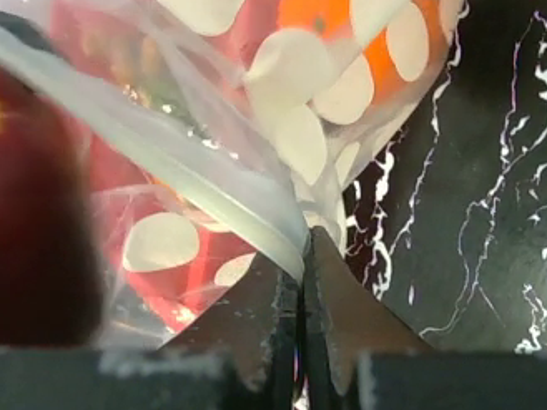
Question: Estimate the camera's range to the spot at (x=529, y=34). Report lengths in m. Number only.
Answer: 0.287

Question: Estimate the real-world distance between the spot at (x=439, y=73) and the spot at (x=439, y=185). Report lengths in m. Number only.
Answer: 0.057

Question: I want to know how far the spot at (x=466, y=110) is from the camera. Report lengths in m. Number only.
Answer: 0.318

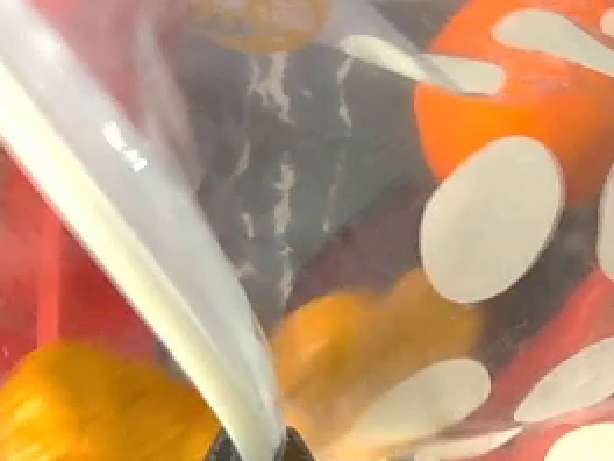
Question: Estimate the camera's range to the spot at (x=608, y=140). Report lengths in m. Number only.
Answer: 0.195

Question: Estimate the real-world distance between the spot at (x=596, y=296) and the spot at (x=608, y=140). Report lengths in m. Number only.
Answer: 0.034

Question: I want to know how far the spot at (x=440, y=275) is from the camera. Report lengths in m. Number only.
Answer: 0.176

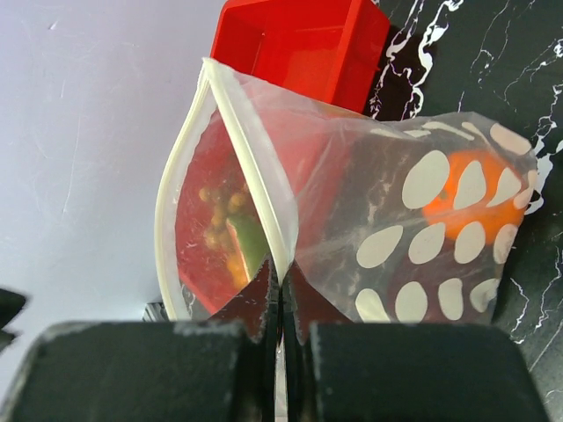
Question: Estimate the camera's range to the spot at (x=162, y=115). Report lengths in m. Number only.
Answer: 0.658

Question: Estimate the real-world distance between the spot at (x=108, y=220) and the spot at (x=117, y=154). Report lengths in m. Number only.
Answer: 0.140

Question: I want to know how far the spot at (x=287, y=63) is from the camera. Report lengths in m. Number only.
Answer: 0.525

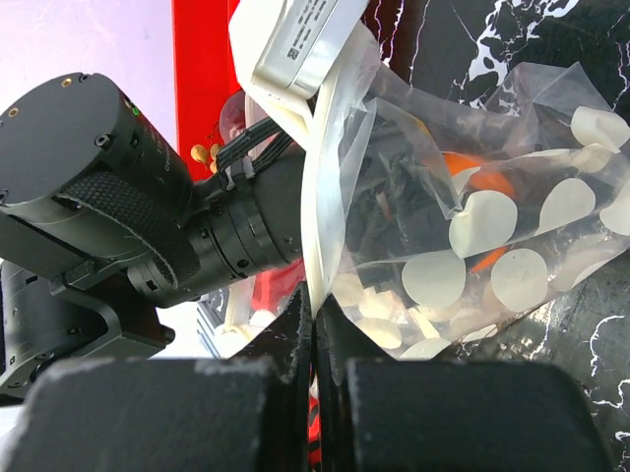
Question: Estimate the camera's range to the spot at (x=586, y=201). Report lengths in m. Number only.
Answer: 0.196

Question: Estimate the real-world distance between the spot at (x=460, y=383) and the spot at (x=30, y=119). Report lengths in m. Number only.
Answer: 0.171

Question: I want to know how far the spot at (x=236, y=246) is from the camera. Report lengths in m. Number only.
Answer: 0.185

